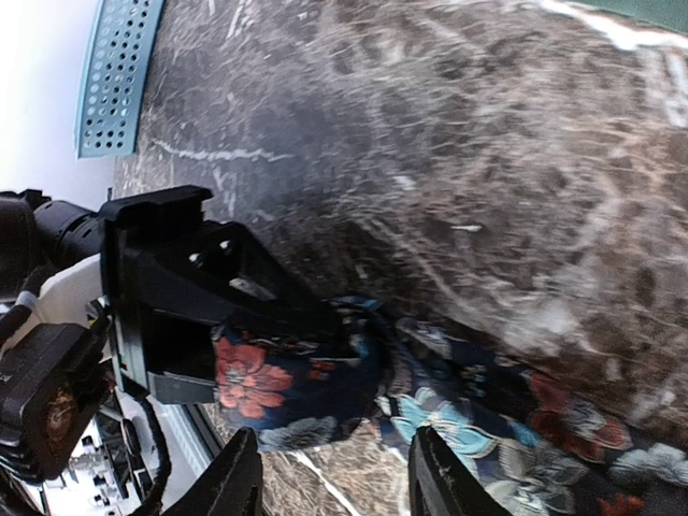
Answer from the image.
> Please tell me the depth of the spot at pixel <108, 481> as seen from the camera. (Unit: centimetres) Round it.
The spot at pixel <108, 481> sits about 249 centimetres away.
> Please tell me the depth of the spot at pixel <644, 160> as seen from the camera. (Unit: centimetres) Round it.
The spot at pixel <644, 160> sits about 7 centimetres away.
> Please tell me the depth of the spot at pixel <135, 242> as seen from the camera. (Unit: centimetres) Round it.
The spot at pixel <135, 242> sits about 13 centimetres away.
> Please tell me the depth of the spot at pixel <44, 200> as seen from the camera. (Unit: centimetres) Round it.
The spot at pixel <44, 200> sits about 19 centimetres away.
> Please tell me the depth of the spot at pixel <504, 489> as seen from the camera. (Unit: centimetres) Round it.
The spot at pixel <504, 489> sits about 9 centimetres away.
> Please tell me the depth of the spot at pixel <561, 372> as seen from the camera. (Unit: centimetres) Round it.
The spot at pixel <561, 372> sits about 9 centimetres away.
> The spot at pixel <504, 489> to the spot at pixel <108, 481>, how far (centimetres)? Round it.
Close to 374 centimetres.
